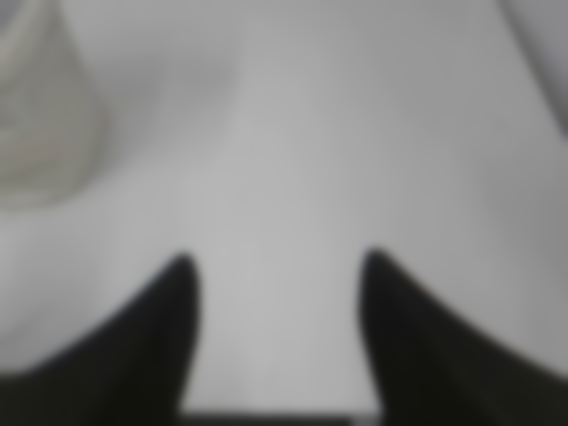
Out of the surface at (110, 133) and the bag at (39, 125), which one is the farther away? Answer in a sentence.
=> In terms of distance to the camera, between the surface at (110, 133) and the bag at (39, 125) the larger belongs to the surface at (110, 133).
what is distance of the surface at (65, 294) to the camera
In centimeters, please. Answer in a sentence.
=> From the viewpoint of this photo, the surface at (65, 294) is 38 cm away.
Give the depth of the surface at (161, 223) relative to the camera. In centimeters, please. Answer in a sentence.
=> The surface at (161, 223) sits 42 cm from the camera.
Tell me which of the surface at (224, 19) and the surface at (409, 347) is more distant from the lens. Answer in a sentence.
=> In terms of distance to the camera, between the surface at (224, 19) and the surface at (409, 347) the larger belongs to the surface at (224, 19).
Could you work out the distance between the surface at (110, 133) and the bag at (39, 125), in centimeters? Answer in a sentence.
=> Measured point to point, the surface at (110, 133) and the bag at (39, 125) are 13 cm apart.
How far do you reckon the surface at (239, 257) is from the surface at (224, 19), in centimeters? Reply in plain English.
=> Straight-line distance, the surface at (239, 257) to the surface at (224, 19): 38 cm.
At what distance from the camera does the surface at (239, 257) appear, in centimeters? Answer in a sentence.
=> In camera coordinates, the surface at (239, 257) has a depth of 40 cm.
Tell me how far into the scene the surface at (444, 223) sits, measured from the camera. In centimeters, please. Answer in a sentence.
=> The distance from the camera to the surface at (444, 223) comes out to 42 cm.
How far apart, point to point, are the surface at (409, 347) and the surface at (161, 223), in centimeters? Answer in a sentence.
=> In the real scene, the surface at (409, 347) and the surface at (161, 223) are separated by 37 cm, point to point.
